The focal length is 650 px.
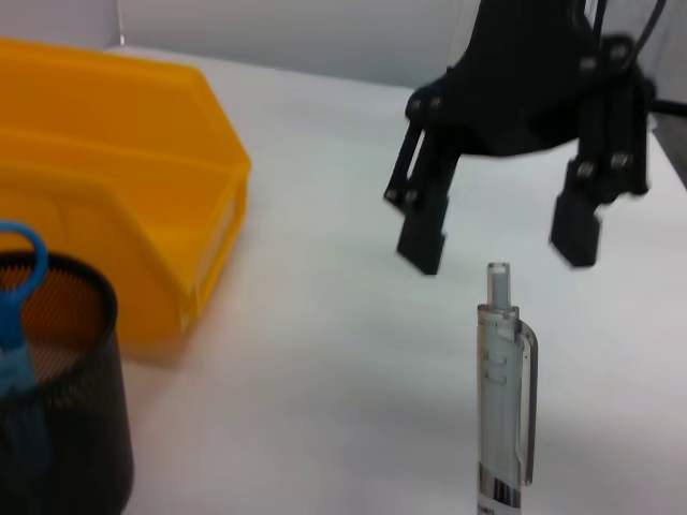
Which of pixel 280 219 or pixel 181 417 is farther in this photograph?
pixel 280 219

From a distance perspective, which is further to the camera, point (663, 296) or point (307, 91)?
point (307, 91)

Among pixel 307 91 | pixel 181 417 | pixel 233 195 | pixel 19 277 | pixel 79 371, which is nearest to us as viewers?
pixel 79 371

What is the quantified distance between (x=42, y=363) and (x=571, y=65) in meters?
0.257

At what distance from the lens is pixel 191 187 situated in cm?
43.2

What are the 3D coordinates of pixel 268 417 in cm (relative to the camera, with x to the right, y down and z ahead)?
(-3.5, 8.3, 34.5)

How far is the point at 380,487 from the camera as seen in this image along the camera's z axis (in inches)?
12.56

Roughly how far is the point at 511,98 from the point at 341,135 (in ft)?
1.167

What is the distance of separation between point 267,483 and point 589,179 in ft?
0.653

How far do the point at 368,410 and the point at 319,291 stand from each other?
101 millimetres

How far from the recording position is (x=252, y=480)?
31.5 centimetres

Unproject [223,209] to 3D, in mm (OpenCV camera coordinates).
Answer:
(-67, -30, 391)

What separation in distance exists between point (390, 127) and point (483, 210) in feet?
0.508

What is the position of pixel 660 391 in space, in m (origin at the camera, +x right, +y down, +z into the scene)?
(0.193, 0.078, 0.392)

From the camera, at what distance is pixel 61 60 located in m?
0.400

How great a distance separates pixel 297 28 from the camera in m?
0.771

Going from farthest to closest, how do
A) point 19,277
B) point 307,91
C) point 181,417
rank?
point 307,91
point 181,417
point 19,277

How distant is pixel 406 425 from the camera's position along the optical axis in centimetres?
35.1

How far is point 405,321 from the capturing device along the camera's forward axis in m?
0.417

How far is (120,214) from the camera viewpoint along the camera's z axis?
0.304 meters

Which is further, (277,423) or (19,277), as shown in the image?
(277,423)

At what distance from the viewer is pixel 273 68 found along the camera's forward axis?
2.379 feet

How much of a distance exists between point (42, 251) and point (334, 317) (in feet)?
0.633
